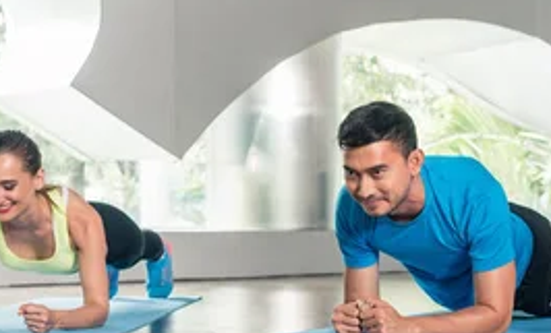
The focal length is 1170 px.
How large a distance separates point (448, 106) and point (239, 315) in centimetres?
477

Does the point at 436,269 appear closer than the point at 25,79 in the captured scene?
Yes

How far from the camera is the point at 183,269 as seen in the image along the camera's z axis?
6621mm

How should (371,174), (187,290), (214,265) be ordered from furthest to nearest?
(214,265)
(187,290)
(371,174)

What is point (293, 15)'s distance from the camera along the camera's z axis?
270 inches

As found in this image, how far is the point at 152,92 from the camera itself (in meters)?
6.26

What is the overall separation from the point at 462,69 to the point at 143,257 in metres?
4.24

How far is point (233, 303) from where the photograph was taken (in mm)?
4783

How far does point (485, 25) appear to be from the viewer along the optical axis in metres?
7.66

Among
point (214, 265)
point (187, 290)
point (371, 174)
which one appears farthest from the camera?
point (214, 265)

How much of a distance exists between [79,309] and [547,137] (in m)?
6.37

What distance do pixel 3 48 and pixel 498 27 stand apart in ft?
10.5

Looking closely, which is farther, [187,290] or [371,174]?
[187,290]

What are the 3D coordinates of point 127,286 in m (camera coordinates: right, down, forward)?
(-0.77, 0.62, 6.06)

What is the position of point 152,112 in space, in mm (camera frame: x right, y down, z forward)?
(-652, -284, 6250)

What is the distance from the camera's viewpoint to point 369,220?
2.99 meters

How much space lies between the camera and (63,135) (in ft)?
21.5

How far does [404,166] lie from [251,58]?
3991 millimetres

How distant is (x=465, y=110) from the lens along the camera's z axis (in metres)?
8.71

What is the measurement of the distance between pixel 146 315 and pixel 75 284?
223cm

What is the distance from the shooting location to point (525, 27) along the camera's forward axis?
7797 mm

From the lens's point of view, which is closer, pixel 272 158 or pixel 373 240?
pixel 373 240

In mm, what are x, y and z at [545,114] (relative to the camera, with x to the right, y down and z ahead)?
(2067, -397, 8859)
